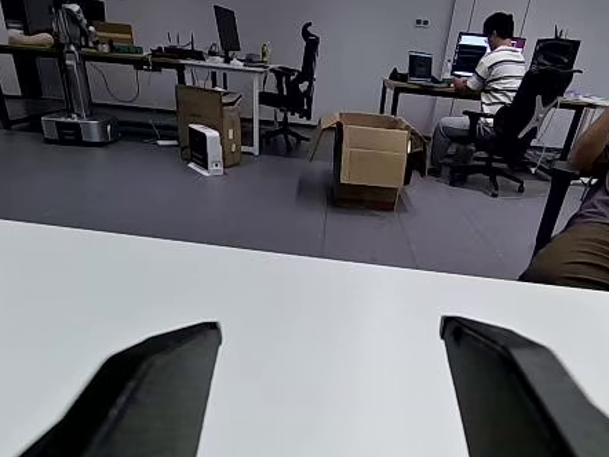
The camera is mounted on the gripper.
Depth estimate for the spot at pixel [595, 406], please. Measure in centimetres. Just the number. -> 5.5
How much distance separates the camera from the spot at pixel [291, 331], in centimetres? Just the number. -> 29.4
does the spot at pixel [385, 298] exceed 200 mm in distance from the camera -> Yep.
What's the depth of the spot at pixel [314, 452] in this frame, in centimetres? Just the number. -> 20.3
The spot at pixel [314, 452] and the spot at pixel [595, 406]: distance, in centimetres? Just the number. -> 17.6
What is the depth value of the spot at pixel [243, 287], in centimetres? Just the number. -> 34.6
